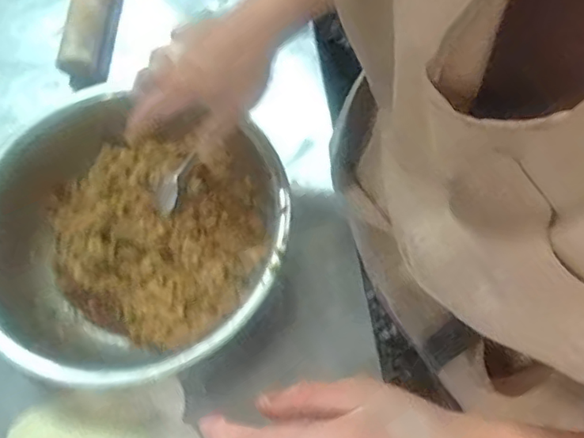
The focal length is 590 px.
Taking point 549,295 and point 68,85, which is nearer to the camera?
point 549,295

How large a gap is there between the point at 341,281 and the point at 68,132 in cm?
34.4

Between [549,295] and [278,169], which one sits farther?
[278,169]

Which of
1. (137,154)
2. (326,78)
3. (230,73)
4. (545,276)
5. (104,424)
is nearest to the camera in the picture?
(545,276)

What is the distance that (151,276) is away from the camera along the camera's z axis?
21.31 inches

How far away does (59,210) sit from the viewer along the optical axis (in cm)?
61.1

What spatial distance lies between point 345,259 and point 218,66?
31.6 cm

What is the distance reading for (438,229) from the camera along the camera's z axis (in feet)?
0.95

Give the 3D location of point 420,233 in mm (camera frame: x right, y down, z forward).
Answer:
(67, 7, 302)

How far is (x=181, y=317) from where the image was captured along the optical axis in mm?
538

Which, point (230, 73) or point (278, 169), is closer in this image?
point (230, 73)

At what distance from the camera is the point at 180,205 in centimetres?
54.9

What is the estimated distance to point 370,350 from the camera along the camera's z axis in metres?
0.68

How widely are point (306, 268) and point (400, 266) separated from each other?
0.25m

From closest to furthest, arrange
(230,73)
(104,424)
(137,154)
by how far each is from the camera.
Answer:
1. (230,73)
2. (104,424)
3. (137,154)

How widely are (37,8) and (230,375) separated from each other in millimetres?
495

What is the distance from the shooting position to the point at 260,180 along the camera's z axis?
0.58 metres

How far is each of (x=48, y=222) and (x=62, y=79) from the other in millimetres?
172

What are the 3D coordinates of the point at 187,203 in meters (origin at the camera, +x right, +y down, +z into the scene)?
(-0.093, -0.014, 0.551)

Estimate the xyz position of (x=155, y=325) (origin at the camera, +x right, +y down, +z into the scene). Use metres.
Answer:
(-0.119, 0.094, 0.538)

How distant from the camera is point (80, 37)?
667 millimetres

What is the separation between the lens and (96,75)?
69.1 centimetres

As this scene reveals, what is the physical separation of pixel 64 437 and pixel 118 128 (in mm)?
346
